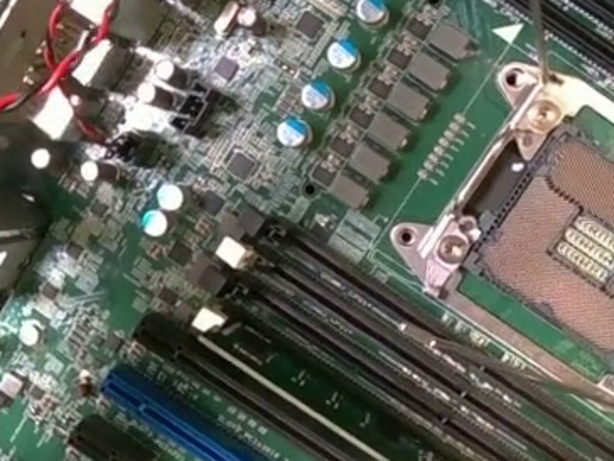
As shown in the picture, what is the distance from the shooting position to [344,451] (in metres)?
0.199

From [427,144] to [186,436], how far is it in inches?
4.53

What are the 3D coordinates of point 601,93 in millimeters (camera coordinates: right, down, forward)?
(85, -40, 185)

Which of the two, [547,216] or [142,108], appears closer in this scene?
[547,216]

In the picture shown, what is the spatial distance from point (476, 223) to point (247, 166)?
0.234 ft

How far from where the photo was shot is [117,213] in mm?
215

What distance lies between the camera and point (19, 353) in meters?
0.224

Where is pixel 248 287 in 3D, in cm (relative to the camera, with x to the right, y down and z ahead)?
(-1.7, 1.7, 20.1)

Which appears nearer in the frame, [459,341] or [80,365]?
[459,341]

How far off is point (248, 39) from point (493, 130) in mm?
77

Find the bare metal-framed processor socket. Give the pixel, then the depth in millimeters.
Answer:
(589,254), 190 millimeters

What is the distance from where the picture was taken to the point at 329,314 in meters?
0.202

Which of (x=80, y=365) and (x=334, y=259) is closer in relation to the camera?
(x=334, y=259)

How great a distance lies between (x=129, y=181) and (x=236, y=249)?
48 mm

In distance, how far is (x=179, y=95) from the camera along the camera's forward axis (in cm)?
20.7

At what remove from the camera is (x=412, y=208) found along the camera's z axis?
19.8 centimetres

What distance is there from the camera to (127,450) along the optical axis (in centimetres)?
21.3

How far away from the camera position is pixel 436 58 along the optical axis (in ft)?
0.633
